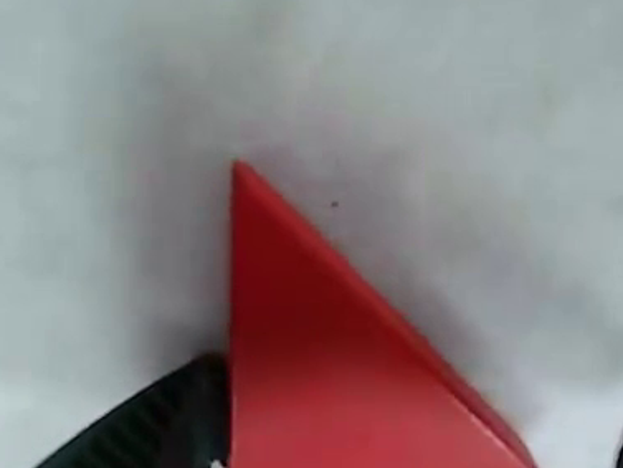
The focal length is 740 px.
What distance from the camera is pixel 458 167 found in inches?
3.93

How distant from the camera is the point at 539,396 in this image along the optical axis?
0.115 m

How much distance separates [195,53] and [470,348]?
0.058 m

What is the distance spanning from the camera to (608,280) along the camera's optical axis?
0.108m

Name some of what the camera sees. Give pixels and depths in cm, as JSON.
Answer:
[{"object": "red triangle", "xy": [336, 425], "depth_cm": 11.8}]

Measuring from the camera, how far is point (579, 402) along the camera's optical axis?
0.382ft

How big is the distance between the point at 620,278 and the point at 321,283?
0.042 metres

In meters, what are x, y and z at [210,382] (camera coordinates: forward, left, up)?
(0.112, 0.015, -0.023)

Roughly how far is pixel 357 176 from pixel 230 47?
0.077 ft

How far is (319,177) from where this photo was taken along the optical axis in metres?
0.099

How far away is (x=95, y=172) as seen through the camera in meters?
0.095

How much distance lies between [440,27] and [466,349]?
0.047 metres

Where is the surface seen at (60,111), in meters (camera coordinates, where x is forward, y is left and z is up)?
(0.092, 0.031, 0.015)

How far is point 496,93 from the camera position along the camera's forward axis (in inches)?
3.78

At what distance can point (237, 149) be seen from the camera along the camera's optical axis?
0.316ft
